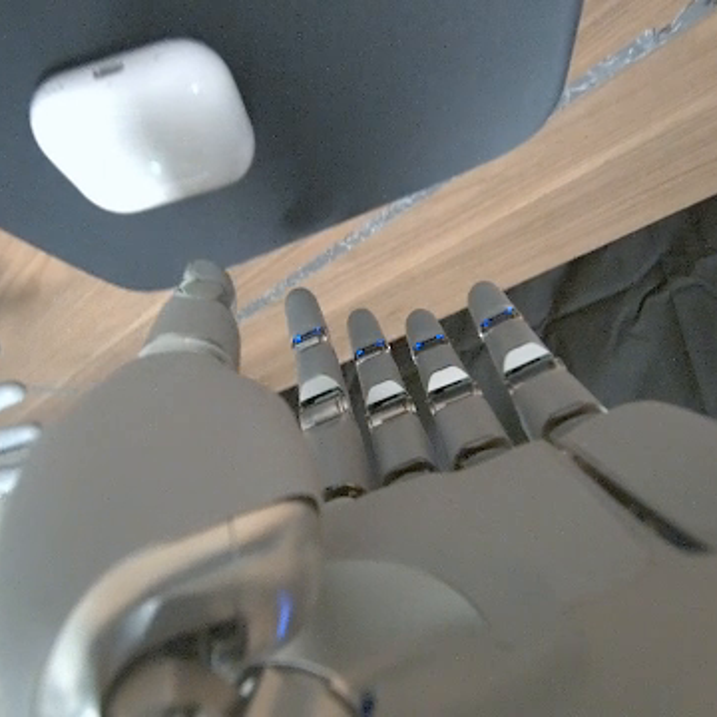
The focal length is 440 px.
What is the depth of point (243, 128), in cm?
14.1
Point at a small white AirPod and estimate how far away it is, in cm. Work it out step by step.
Position in the image: (140, 118)
Edge pixels: (49, 158), (239, 98)
Apparent size = sqrt((239 - 49)**2 + (158 - 98)**2) = 199 px
Actual size ~ 5.8 cm
Distance = focal length * actual size / apparent size = 440 * 5.8 / 199 = 12.8 cm
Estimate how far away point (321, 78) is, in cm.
14.2
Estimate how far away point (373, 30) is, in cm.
13.2
